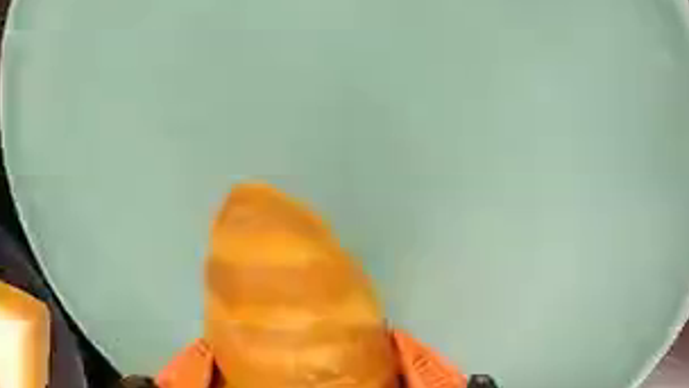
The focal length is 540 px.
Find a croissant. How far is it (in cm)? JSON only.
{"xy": [298, 339], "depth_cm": 15.9}
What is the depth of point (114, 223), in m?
0.23
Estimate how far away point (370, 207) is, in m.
0.20
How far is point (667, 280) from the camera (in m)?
0.17
